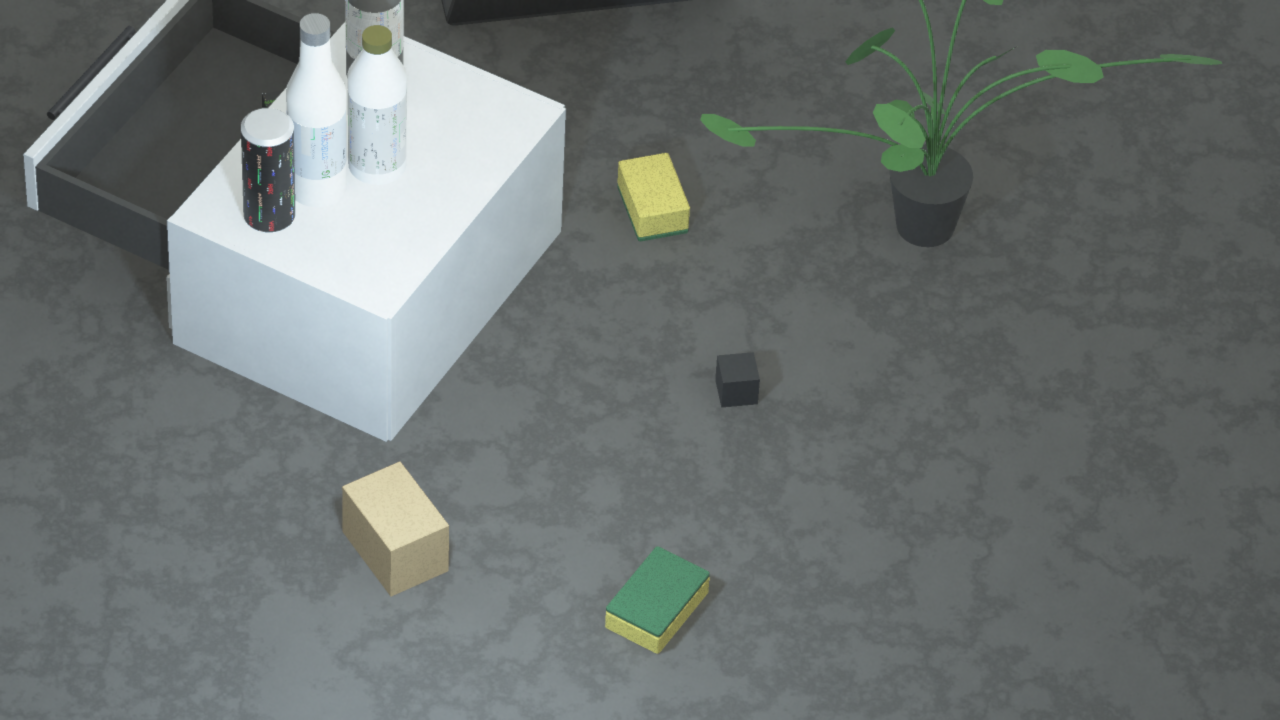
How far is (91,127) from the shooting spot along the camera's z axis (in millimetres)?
5220

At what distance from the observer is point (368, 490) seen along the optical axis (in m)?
4.997

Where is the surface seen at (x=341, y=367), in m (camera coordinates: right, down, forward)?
(-0.304, 0.008, 5.091)

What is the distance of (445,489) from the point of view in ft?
16.720

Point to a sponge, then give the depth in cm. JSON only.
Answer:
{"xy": [653, 197], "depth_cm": 532.9}

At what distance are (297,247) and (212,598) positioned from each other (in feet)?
1.208

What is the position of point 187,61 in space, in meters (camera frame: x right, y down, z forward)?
(-0.485, -0.320, 5.357)

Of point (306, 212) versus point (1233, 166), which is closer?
point (306, 212)

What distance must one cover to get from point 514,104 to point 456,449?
37.1cm

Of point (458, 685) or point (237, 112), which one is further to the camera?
point (237, 112)

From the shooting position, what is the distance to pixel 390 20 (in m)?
5.144

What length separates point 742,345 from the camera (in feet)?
17.208

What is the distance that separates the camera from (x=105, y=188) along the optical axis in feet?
17.145

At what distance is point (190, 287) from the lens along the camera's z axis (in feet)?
16.845

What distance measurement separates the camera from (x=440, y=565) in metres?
5.009

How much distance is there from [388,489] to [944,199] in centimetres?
70.9

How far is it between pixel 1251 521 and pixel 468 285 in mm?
839

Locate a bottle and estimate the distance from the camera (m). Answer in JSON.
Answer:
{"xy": [377, 110], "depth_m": 5.044}
